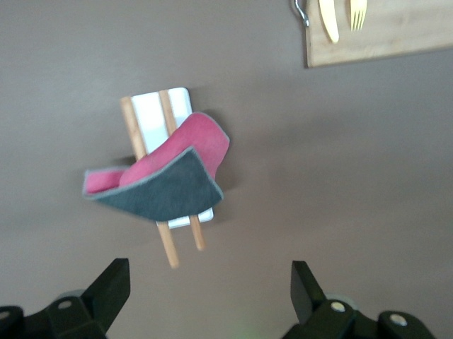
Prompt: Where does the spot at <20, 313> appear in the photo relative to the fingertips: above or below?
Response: Below

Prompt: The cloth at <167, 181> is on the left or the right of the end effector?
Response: Left

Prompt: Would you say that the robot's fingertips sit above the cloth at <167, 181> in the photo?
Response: No

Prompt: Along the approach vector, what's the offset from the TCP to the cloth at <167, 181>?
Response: Approx. 19.7 centimeters

